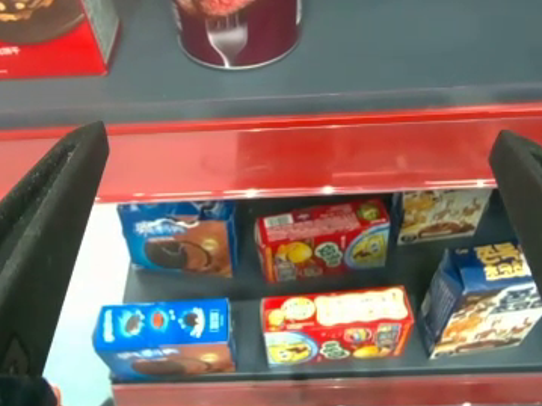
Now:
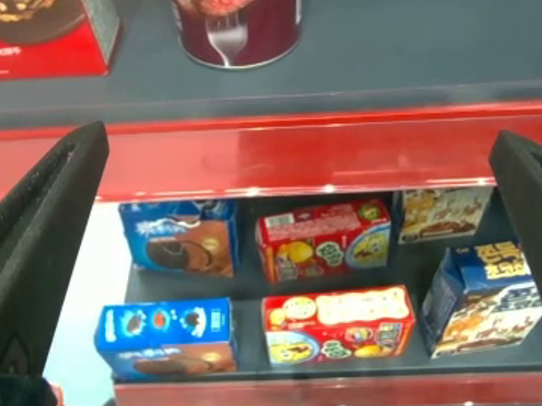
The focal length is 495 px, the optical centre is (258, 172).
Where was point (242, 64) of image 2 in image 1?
[242, 64]
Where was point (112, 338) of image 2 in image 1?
[110, 339]
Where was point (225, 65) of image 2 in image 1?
[225, 66]
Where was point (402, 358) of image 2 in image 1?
[400, 359]
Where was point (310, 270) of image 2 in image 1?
[309, 271]
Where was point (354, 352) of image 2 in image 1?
[352, 352]
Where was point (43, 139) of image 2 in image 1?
[42, 139]
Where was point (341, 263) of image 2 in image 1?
[340, 263]
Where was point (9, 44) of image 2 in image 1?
[8, 44]
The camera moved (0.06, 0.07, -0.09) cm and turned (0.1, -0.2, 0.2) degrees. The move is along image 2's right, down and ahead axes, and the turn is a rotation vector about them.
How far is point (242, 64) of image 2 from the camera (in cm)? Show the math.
In image 1: (242, 64)
Lens distortion: small
With the camera's turn undone = (242, 64) rotated by (-0.1, 0.2, -0.2) degrees = (243, 65)
Parallax in x = 243 − 242 = 1 px, too small to triangulate
Depth ≈ 23.7 cm
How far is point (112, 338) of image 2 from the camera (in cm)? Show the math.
In image 1: (110, 339)
Lens distortion: small
With the camera's turn undone = (110, 339) rotated by (-0.1, 0.2, -0.2) degrees = (112, 340)
Parallax in y = 340 − 338 = 2 px, too small to triangulate
Depth ≈ 45.4 cm
